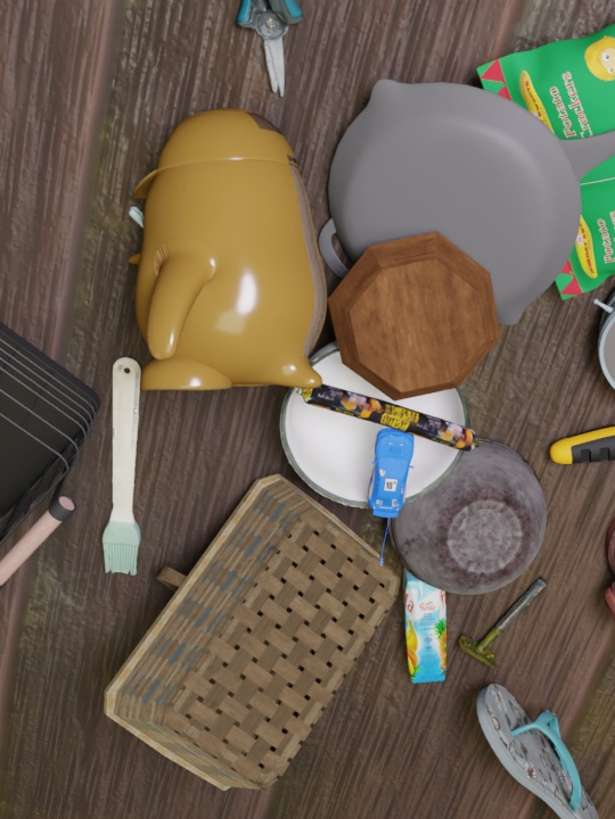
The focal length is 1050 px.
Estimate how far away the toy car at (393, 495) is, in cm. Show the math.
Endpoints: (402, 430), (380, 563)
True span ~ 10.7 cm
Apparent span = sqrt((402 - 380)**2 + (563 - 430)**2) = 135 px
Depth = focal length * true span / apparent span = 1050 * 10.7 / 135 = 83.2 cm
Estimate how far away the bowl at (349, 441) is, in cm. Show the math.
Endpoints: (282, 404), (451, 467)
True span ~ 15.0 cm
Apparent span = sqrt((451 - 282)**2 + (467 - 404)**2) = 180 px
Depth = focal length * true span / apparent span = 1050 * 15.0 / 180 = 87.5 cm
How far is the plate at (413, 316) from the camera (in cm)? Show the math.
Endpoints: (334, 333), (495, 301)
True span ~ 12.4 cm
Apparent span = sqrt((495 - 334)**2 + (333 - 301)**2) = 164 px
Depth = focal length * true span / apparent span = 1050 * 12.4 / 164 = 79.4 cm
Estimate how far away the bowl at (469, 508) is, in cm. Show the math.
Endpoints: (410, 572), (532, 469)
True span ~ 13.9 cm
Apparent span = sqrt((532 - 410)**2 + (572 - 469)**2) = 160 px
Depth = focal length * true span / apparent span = 1050 * 13.9 / 160 = 91.2 cm
